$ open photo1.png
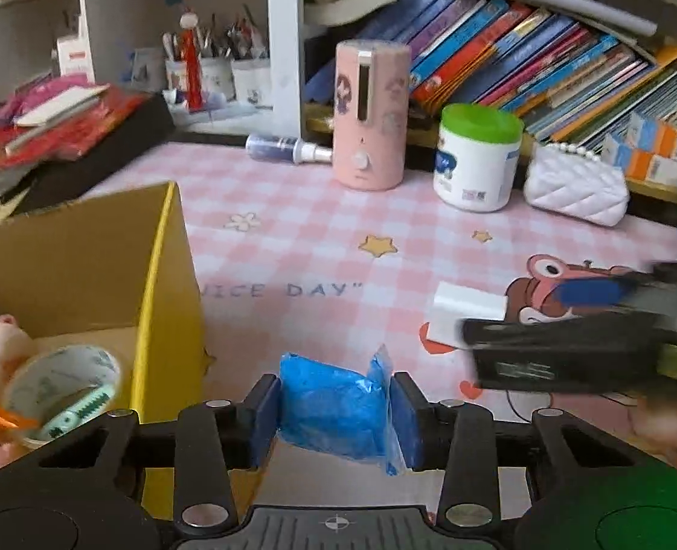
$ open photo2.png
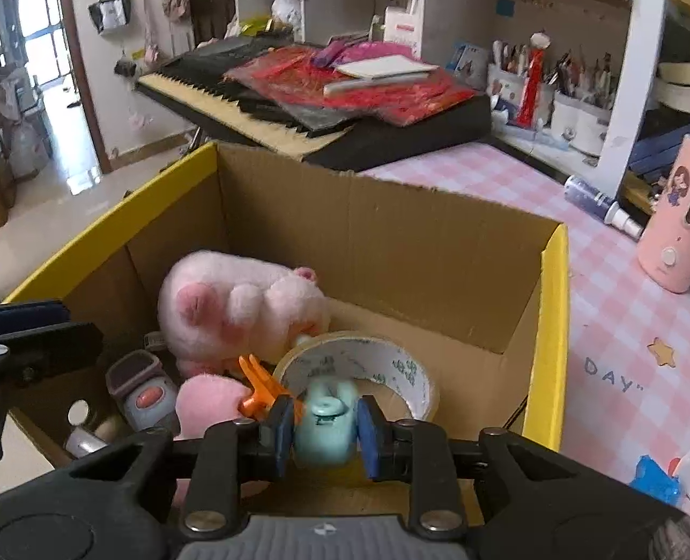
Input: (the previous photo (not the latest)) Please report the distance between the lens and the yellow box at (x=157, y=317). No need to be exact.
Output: 183 mm
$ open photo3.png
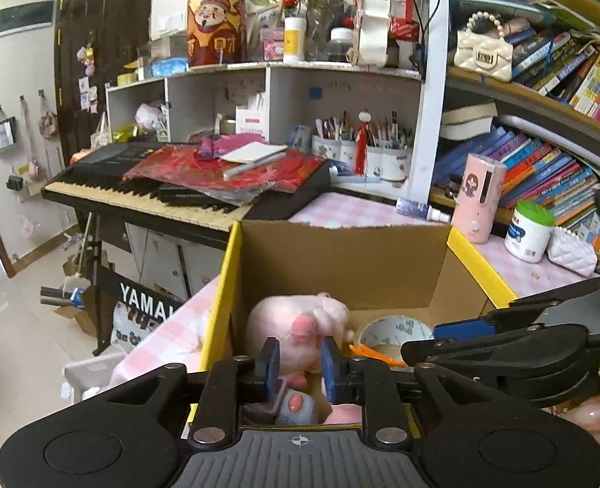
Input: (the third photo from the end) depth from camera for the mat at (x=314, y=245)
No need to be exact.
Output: 423 mm
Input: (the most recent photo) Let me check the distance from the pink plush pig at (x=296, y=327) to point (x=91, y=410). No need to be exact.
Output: 184 mm
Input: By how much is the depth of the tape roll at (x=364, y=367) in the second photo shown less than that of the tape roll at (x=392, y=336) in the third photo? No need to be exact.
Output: 59 mm
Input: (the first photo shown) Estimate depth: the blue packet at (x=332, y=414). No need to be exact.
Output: 129 mm
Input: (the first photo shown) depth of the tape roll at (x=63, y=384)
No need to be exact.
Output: 262 mm
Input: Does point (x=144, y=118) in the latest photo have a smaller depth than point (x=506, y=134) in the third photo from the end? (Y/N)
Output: N
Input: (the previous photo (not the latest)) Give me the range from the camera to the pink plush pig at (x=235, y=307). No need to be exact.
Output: 213 mm
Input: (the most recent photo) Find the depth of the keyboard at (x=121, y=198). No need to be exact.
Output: 649 mm
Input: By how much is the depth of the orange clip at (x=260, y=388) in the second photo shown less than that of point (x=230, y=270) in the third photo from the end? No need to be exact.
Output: 213 mm
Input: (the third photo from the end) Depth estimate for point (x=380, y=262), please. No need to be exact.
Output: 403 mm
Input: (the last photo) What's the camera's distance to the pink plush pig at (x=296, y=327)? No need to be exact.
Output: 232 mm
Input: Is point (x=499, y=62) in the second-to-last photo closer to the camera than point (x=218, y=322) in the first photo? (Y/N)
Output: N
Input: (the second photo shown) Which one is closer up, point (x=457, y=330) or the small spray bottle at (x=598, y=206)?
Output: Point (x=457, y=330)
